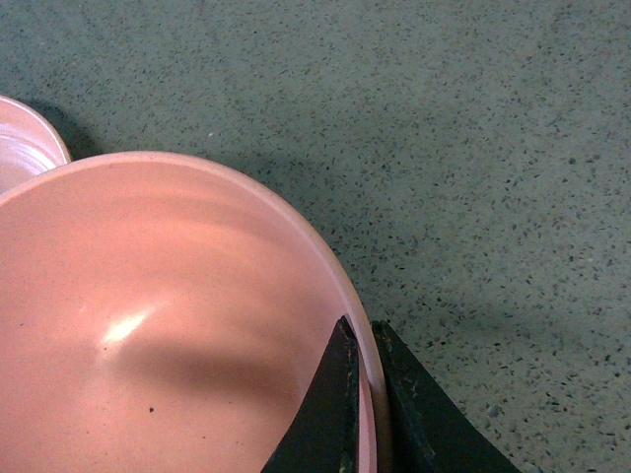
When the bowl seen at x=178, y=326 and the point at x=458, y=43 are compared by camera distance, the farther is the point at x=458, y=43.
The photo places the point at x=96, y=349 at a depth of fourteen centimetres.
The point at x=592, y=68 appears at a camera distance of twenty centimetres.
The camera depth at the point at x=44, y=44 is twenty-seven centimetres.
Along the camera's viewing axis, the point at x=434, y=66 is twenty-one centimetres out.
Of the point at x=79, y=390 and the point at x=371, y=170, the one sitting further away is the point at x=371, y=170.
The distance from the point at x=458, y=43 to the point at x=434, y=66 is two centimetres.
